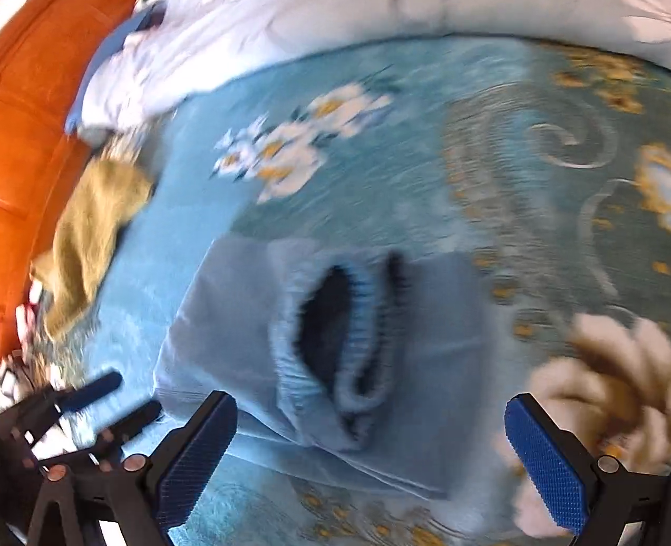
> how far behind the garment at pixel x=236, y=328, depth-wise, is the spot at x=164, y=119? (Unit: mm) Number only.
276
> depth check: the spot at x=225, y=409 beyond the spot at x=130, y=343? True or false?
False
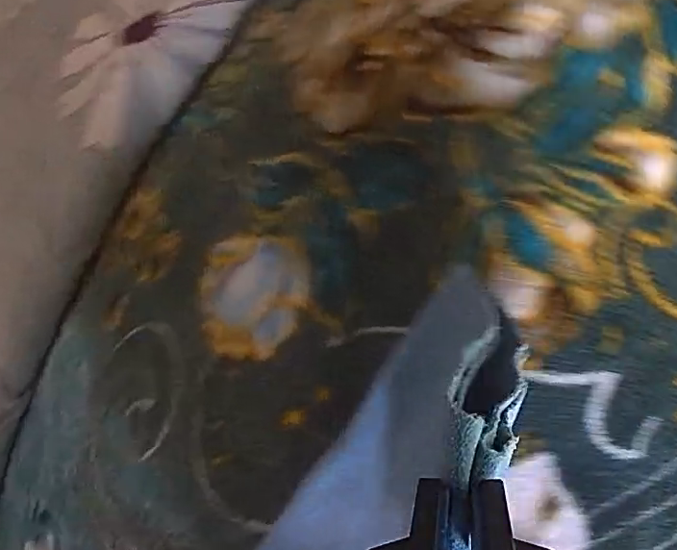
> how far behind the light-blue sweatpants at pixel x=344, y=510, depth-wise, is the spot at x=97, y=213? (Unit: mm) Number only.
277
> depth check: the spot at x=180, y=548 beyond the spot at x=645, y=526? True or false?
True
